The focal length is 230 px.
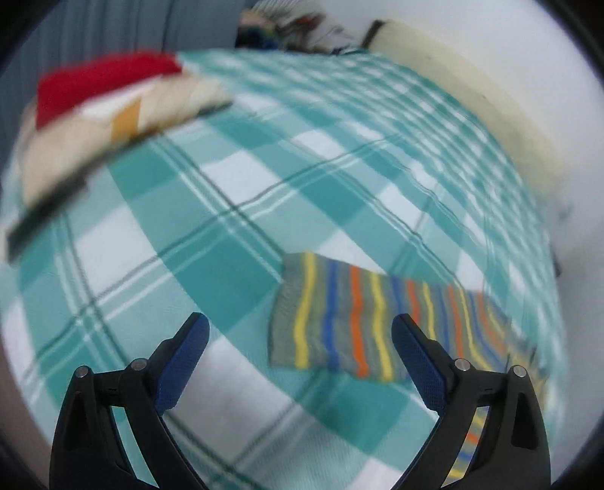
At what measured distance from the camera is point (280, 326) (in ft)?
0.593

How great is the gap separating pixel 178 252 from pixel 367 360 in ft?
0.634

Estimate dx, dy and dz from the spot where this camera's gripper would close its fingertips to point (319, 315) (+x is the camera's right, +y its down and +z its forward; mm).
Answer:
(19, 22, 66)

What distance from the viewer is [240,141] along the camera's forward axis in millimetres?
296

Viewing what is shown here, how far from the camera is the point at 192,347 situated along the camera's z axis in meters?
0.088

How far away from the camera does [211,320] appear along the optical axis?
0.546ft

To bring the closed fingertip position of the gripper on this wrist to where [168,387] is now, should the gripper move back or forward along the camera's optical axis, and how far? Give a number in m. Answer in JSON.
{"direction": "back", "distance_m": 0.069}

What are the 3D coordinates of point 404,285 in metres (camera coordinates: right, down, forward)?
(0.120, 0.040, 0.244)

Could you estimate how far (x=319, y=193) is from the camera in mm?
281

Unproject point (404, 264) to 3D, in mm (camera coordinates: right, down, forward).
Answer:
(128, 17, 261)

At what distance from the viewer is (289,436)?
133mm

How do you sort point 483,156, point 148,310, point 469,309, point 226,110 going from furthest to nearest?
point 483,156 > point 226,110 > point 469,309 > point 148,310

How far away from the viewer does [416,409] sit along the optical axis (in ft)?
0.550

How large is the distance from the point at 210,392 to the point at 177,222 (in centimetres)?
15.4

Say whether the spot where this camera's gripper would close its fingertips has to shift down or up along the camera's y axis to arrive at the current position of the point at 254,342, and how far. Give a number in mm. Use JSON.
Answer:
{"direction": "down", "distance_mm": 36}

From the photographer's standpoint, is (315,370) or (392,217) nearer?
(315,370)

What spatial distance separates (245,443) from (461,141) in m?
1.317

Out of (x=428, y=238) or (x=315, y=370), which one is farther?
(x=428, y=238)

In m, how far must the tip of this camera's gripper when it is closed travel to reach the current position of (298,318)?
0.063

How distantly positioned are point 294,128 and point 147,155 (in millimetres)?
240

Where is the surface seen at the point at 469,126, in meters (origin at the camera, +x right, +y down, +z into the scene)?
(0.963, -0.702, 0.899)

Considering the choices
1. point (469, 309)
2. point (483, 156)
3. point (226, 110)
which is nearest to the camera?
point (469, 309)

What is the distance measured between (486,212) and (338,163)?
20.08 inches

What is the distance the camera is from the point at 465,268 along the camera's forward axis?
301 mm

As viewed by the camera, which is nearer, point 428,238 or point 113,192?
point 113,192

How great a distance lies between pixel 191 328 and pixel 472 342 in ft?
1.067

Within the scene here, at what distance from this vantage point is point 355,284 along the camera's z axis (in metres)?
0.225
